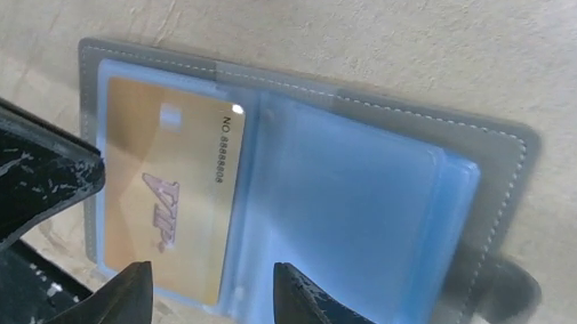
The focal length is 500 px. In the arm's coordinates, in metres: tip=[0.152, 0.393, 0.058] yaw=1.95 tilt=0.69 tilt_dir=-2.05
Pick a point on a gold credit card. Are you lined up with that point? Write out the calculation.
Gold credit card: at (176, 130)
Where the gripper would land if lowered vertically: (260, 235)
Offset right in the image: about -0.033 m
Offset up in the image: about 0.037 m
Image right, in the arm's axes = (cos(yaw), sin(yaw)) = (cos(1.95), sin(1.95)) = (-0.370, 0.929)
Image up, in the arm's axes = (-sin(yaw), cos(yaw)) = (-0.929, -0.370)
Move = offset right * image right + offset up * image up = -0.033 * (-0.370, 0.929) + 0.037 * (-0.929, -0.370) = (-0.022, -0.044) m
Target = tip + move = (0.152, 0.393) + (-0.022, -0.044) = (0.130, 0.349) m
Distance to move = sqrt((-0.022)^2 + (-0.044)^2) = 0.049 m
Lined up (within 0.02 m)? 0.049 >= 0.02, so no
